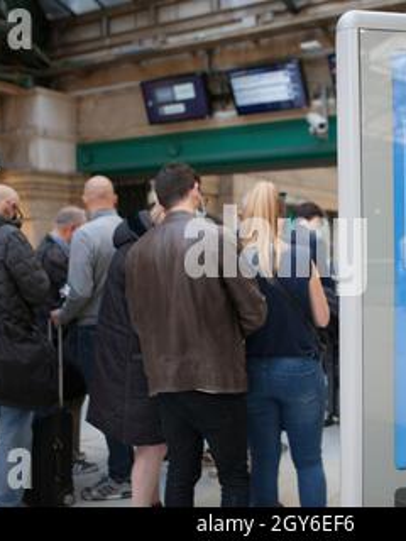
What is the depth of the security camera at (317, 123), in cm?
694.1
